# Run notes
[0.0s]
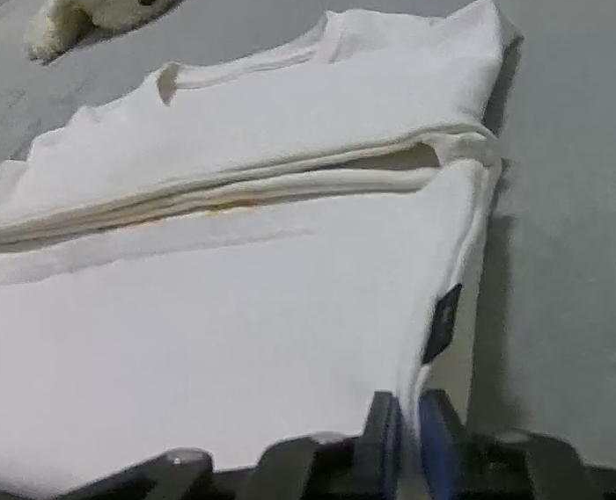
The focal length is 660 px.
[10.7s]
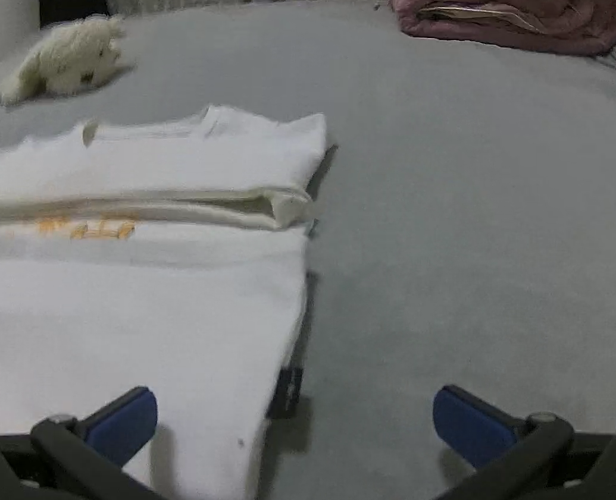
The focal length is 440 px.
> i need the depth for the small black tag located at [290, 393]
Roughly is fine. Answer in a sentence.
It's about 171 millimeters away.
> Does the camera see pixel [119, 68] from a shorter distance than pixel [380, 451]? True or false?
false
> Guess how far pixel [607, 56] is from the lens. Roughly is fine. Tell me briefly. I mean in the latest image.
Maybe 735 millimeters.
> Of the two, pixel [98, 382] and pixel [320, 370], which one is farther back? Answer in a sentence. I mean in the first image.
Pixel [98, 382] is the more distant one.
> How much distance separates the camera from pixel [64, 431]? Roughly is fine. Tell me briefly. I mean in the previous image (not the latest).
Approximately 227 millimeters.
